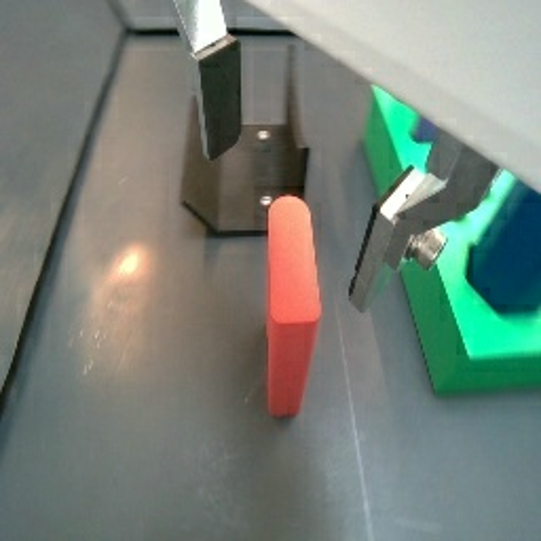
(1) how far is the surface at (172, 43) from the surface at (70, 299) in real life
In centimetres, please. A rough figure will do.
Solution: 33 centimetres
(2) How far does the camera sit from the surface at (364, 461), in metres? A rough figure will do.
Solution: 0.22 metres
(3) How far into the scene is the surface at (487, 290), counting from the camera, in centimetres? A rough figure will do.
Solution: 22 centimetres
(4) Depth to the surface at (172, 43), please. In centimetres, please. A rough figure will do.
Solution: 47 centimetres
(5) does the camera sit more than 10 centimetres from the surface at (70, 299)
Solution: yes
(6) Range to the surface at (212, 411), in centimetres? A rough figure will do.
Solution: 24 centimetres
